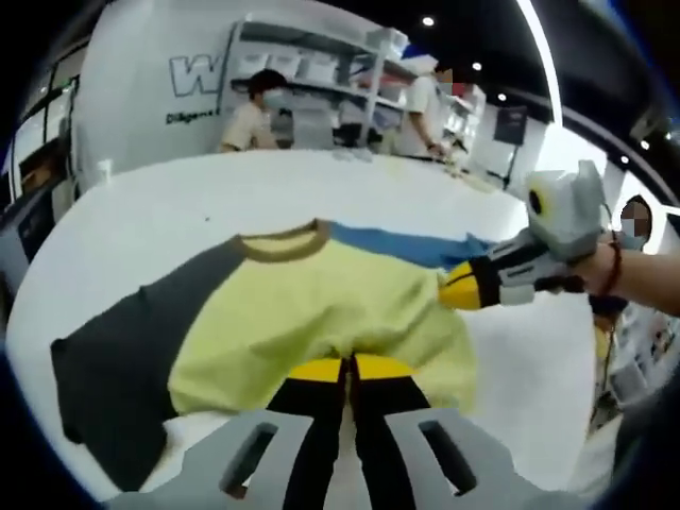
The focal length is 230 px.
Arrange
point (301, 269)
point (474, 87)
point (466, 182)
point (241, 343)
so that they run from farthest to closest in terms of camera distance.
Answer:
point (474, 87) → point (466, 182) → point (301, 269) → point (241, 343)

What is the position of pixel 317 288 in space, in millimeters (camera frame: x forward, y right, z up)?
(230, -29, -34)

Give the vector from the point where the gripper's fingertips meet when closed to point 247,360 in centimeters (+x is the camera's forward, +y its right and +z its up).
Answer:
(2.1, -7.1, -2.9)

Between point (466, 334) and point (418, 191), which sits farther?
point (418, 191)

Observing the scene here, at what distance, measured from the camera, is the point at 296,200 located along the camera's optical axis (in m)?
0.431

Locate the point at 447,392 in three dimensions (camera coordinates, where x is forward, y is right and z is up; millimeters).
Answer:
(145, 83, -111)

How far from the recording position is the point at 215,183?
457 mm

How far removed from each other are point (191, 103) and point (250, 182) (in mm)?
2161

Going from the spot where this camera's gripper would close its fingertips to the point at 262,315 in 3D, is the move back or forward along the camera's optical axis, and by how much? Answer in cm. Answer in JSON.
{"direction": "forward", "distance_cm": 6.4}

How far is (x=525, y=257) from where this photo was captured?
17.0cm

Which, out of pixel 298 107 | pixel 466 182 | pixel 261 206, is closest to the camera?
pixel 261 206

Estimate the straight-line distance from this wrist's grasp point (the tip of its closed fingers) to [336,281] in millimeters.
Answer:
123

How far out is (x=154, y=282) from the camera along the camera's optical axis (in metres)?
0.187

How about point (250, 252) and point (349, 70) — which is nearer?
point (250, 252)

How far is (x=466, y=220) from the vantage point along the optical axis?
0.543 metres

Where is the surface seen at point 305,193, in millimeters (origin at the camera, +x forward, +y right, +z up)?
(467, -84, 131)

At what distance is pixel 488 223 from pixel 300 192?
0.536 metres

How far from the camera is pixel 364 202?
0.485 meters

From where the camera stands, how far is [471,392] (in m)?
0.153

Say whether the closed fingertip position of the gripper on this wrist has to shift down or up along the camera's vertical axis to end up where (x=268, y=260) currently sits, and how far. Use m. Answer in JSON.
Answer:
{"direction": "up", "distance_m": 0.044}

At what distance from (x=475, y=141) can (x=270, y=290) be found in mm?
5263

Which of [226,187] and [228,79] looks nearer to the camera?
[226,187]

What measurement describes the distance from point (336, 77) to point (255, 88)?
5.883 feet

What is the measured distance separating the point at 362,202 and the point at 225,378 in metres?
0.426

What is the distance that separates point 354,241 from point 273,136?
1.242 metres

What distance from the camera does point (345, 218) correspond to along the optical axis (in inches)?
15.76

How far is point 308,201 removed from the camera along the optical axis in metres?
0.438
